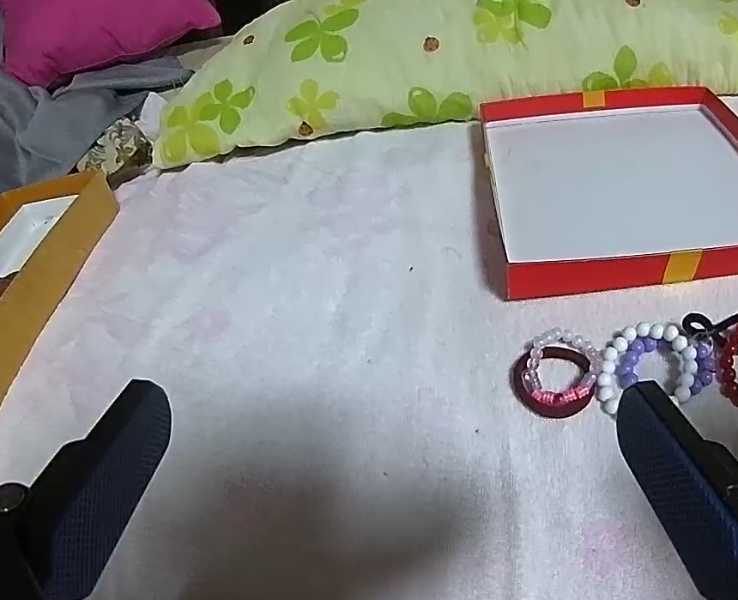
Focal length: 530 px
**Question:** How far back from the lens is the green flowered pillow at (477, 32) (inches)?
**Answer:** 20.7 inches

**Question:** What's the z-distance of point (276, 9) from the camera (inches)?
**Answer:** 26.1 inches

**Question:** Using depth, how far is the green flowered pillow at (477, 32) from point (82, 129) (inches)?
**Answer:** 21.4 inches

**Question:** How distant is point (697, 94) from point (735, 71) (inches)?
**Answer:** 3.4 inches

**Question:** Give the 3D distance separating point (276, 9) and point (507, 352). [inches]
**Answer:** 23.7 inches

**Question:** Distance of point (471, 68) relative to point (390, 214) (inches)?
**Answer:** 8.2 inches

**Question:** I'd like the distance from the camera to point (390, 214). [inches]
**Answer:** 18.1 inches

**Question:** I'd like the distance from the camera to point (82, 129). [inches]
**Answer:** 25.0 inches

